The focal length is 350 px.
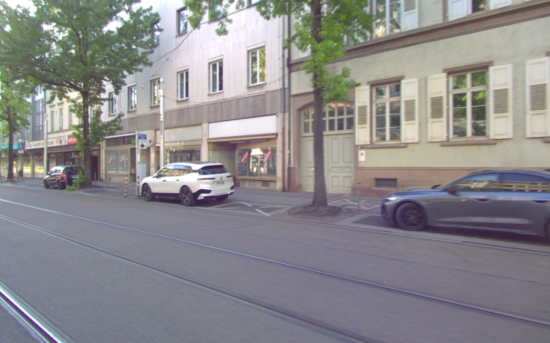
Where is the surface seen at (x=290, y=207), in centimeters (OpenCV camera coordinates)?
(55, 123, 1268)

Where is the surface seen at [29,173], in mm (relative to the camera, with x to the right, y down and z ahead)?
(-31418, 263, 44209)

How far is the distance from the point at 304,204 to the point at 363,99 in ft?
15.9

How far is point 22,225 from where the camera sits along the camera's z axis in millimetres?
9154

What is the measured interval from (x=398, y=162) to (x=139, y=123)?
1941 cm

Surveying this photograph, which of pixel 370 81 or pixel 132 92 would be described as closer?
pixel 370 81

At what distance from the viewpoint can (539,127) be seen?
35.9ft

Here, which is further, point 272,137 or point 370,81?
point 272,137

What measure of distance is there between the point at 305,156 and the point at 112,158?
1930 centimetres

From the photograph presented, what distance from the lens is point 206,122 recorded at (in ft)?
68.6

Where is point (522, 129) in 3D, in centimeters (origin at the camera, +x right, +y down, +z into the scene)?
(771, -130, 1127)

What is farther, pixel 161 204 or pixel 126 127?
pixel 126 127

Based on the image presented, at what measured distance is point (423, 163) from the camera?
13.2 meters

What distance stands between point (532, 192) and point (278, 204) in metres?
8.23

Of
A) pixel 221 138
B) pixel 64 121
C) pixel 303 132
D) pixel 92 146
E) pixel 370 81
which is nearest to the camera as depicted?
pixel 370 81

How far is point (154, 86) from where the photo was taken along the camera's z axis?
82.9 ft

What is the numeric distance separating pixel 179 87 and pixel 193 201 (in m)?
11.9

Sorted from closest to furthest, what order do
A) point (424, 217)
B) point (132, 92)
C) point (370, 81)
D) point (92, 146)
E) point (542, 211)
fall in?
point (542, 211) → point (424, 217) → point (370, 81) → point (92, 146) → point (132, 92)

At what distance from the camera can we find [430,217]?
27.5ft

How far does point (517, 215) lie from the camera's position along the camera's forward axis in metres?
7.19

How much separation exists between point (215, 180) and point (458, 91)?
30.5 feet

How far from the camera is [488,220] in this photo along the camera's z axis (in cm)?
747

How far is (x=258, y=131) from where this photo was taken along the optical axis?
60.0ft
